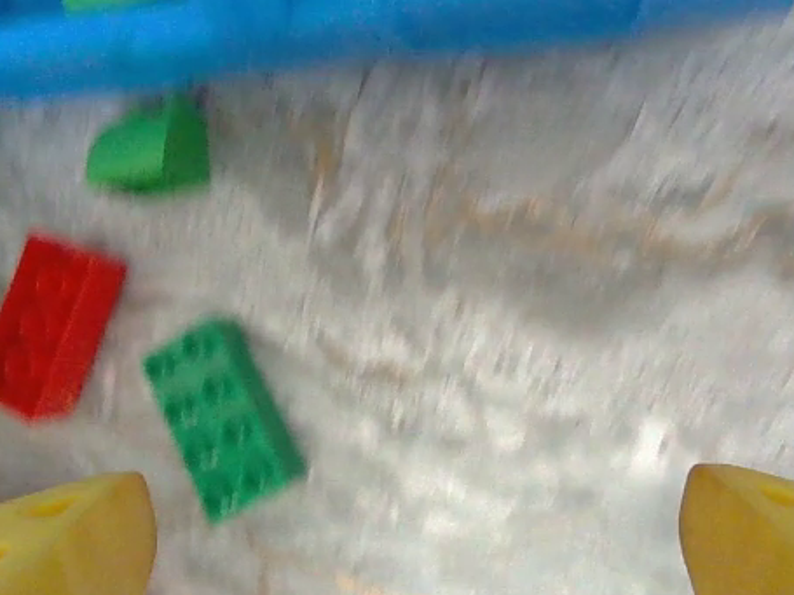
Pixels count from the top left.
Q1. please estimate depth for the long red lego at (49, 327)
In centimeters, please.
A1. That's 24.6 centimeters.

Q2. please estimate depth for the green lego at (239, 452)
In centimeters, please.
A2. That's 22.6 centimeters.

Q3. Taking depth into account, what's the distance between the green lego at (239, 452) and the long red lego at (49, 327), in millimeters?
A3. About 86 millimeters, straight-line.

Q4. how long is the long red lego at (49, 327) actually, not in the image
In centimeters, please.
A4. I'd put the long red lego at (49, 327) at 6.4 centimeters.

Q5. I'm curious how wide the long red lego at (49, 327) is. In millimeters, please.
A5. About 37 millimeters across.

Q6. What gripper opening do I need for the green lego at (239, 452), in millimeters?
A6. Something like 35 millimeters.

